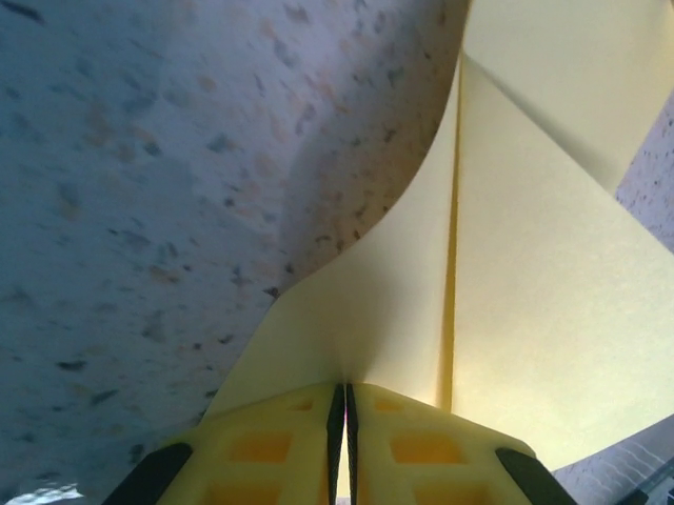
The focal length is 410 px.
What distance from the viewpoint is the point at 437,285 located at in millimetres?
104

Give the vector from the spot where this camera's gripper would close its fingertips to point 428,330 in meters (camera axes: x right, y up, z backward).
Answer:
(0.023, 0.013, -0.016)

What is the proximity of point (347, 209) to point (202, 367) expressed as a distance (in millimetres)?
37

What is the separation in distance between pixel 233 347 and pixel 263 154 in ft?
0.111

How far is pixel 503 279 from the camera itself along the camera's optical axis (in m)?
0.117

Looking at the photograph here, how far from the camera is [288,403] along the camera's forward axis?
0.254 feet

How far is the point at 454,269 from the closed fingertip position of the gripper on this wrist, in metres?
0.044

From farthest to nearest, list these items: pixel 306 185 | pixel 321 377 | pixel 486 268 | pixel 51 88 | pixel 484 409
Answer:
pixel 484 409, pixel 486 268, pixel 321 377, pixel 306 185, pixel 51 88

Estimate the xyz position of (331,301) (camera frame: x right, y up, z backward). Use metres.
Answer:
(-0.001, -0.010, -0.082)

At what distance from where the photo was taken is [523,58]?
8.8 centimetres

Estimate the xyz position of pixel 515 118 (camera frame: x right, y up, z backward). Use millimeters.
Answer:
(42, 32, -97)

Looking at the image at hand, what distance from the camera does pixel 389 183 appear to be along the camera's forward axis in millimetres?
77

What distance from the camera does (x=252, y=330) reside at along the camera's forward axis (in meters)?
0.073

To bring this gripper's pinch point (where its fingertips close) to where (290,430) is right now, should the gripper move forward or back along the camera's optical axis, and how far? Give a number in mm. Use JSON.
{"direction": "back", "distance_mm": 25}

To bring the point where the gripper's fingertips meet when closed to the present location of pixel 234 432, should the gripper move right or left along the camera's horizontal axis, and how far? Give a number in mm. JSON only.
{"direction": "left", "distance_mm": 18}

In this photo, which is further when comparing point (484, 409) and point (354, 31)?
point (484, 409)

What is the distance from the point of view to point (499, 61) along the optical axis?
0.084m

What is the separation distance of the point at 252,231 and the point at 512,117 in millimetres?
69

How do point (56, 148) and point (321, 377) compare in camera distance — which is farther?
point (321, 377)

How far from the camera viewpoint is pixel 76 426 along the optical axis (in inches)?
2.42

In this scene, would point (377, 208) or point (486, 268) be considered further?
point (486, 268)

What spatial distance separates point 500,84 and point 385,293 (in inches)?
2.06

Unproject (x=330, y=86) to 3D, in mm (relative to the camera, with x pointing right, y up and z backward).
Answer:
(-1, 25, -63)

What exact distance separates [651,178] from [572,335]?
0.201ft

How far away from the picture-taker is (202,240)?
61 millimetres

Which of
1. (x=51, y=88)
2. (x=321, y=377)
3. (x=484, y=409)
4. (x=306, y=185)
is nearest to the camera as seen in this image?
(x=51, y=88)
